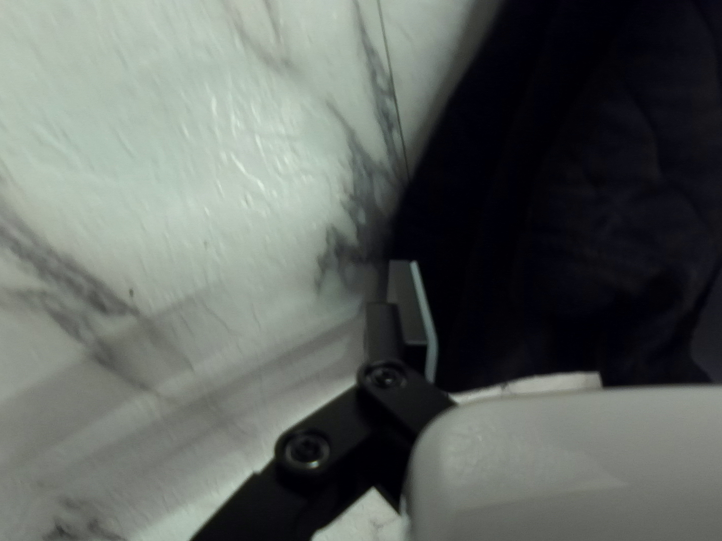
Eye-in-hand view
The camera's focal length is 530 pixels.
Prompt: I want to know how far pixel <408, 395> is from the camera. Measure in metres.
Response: Close to 0.101 m.

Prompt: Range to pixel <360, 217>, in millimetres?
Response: Depth: 222 mm.

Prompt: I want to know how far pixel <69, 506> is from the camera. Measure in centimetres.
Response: 22.8 cm from the camera.

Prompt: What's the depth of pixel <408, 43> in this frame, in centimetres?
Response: Pixel <408, 43> sits about 19.2 cm away.

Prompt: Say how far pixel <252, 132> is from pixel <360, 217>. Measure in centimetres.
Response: roughly 6.0 cm

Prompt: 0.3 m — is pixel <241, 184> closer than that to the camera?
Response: yes

